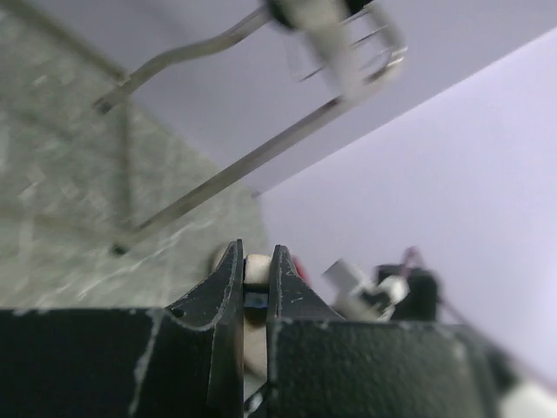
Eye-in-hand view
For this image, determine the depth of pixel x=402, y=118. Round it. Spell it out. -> thirty-six inches
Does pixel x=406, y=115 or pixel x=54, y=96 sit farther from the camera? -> pixel x=406, y=115
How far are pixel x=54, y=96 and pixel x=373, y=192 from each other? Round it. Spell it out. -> twenty-eight inches
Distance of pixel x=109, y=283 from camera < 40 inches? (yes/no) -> yes
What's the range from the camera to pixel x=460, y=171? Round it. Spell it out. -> thirty-one inches
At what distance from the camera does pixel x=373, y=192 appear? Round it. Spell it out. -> thirty-five inches
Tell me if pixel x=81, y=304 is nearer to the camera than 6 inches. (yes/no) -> no
